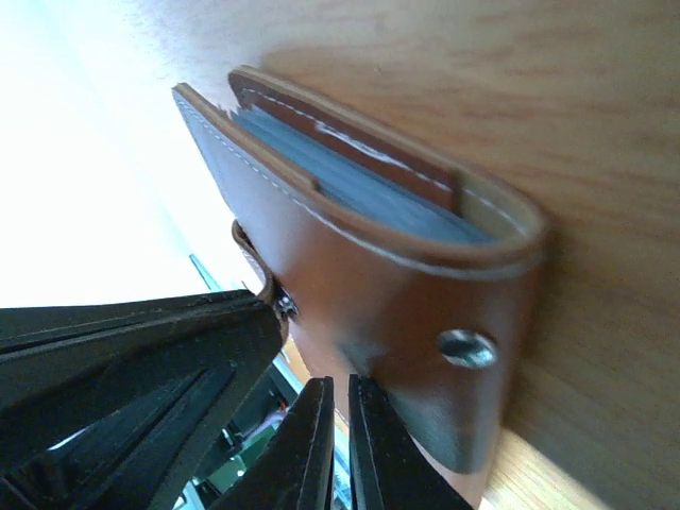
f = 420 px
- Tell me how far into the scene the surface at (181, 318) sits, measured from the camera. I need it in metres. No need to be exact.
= 0.09
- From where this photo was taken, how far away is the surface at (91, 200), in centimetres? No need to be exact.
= 60
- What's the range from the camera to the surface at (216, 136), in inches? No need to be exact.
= 3
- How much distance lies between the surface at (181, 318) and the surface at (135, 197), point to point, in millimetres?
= 613
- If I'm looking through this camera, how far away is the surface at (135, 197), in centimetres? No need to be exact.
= 63
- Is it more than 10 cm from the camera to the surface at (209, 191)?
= Yes.
